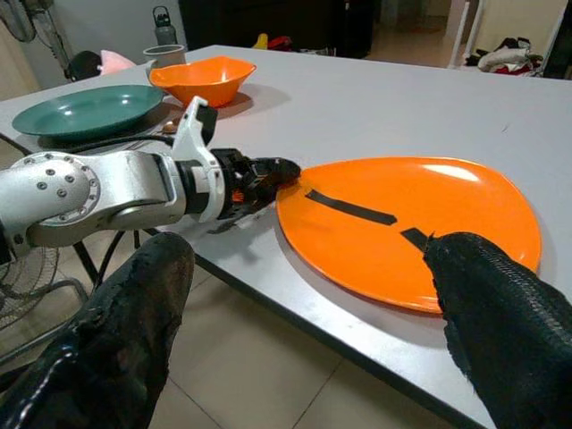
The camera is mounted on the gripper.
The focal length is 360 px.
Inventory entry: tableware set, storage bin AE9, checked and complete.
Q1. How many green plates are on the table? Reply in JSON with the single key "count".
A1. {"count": 1}

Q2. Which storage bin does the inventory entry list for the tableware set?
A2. The tableware set is listed in storage bin AE9.

Q3. What distance separates the green plate at (85, 108) from the camera? Reply in plain English.
A3. In this image, the depth of the green plate at (85, 108) is roughly 26.1 in.

Q4. Which is further into the scene, pixel (386, 376) or pixel (317, 280)? Reply in plain English.
A4. Seen from the camera, of pixel (386, 376) and pixel (317, 280) the further one is pixel (317, 280).

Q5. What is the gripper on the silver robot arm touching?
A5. The edge of an orange plate

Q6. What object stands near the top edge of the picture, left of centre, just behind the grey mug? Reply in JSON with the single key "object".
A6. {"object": "bottle"}

